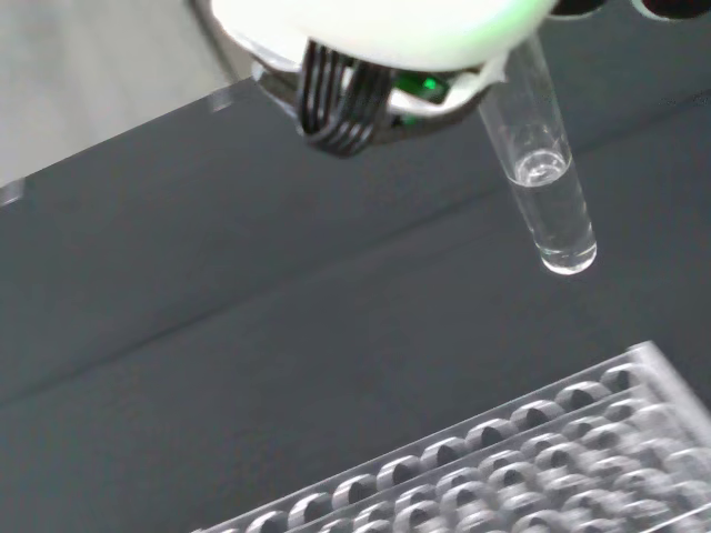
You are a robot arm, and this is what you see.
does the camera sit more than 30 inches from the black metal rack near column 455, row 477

Not in the image.

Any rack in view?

Yes.

